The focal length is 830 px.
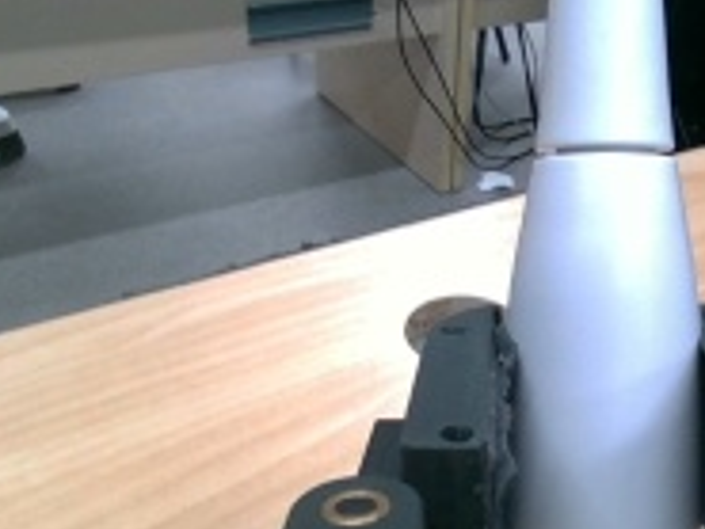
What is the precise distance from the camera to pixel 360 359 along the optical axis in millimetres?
321

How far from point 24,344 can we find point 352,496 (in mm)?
291

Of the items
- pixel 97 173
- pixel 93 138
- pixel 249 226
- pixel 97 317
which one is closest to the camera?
pixel 97 317

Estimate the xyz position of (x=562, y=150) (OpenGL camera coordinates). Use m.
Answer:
(0.024, 0.013, -0.094)

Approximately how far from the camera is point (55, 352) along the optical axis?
0.332m

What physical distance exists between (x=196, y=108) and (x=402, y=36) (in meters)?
0.646

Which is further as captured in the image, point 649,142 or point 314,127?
point 314,127

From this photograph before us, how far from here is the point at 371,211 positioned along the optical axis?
163.0cm

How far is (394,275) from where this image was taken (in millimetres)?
367

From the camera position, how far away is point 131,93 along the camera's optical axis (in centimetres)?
207.3

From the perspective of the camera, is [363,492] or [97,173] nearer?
[363,492]

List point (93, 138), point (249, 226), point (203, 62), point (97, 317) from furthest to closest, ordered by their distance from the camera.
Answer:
1. point (93, 138)
2. point (249, 226)
3. point (203, 62)
4. point (97, 317)

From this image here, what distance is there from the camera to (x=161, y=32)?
132.2 cm

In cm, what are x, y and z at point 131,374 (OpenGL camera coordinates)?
(-7.9, -4.1, -31.9)

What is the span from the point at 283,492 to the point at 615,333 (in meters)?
0.197

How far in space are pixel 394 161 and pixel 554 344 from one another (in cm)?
173.4

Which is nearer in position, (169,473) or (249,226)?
(169,473)

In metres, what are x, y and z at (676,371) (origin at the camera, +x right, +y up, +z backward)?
(0.036, -0.012, -0.088)

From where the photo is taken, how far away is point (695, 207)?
411 millimetres

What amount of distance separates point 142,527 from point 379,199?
142.9 cm

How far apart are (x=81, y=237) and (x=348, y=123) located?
0.679 meters

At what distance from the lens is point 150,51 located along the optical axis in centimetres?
132.9

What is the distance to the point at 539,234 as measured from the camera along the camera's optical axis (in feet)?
0.309
